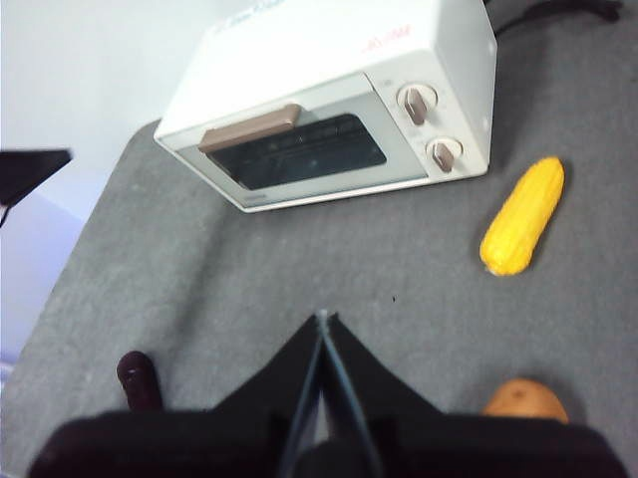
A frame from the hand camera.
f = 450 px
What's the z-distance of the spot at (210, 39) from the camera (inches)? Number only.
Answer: 24.4
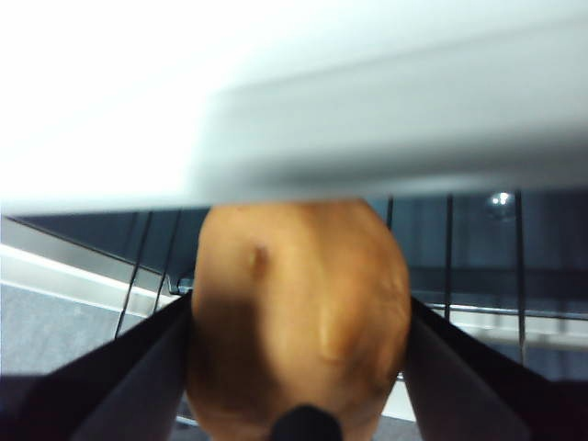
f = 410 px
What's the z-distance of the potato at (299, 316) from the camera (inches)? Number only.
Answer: 3.5
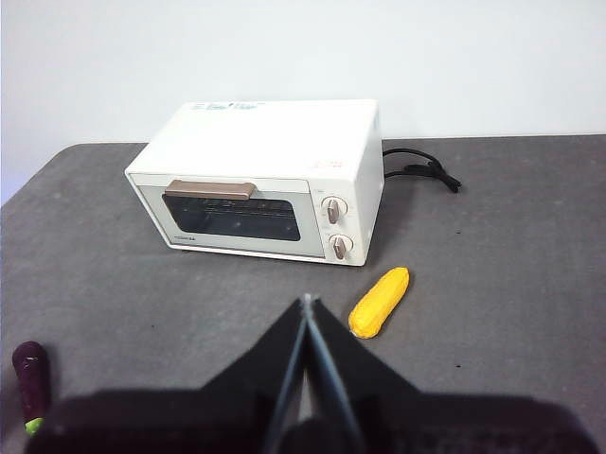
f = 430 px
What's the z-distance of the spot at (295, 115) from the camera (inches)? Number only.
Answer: 26.9
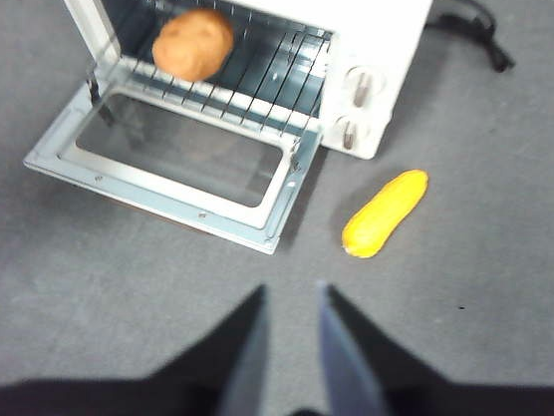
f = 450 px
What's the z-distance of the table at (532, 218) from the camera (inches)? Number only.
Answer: 20.7
